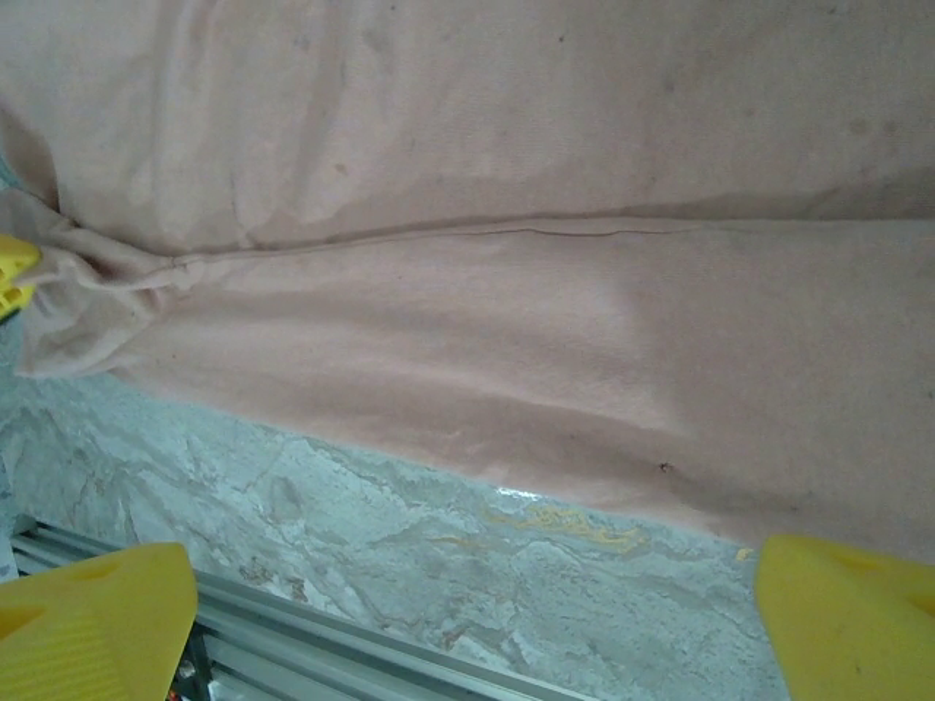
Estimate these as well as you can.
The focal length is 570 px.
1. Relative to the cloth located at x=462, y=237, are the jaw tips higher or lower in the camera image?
Lower.
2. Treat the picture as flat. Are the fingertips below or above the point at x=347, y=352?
Below.
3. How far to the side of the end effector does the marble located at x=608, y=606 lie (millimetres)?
Right by 58 mm.
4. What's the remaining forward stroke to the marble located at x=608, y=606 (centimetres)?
10.0 cm.
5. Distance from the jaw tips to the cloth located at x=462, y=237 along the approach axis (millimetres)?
170 mm.
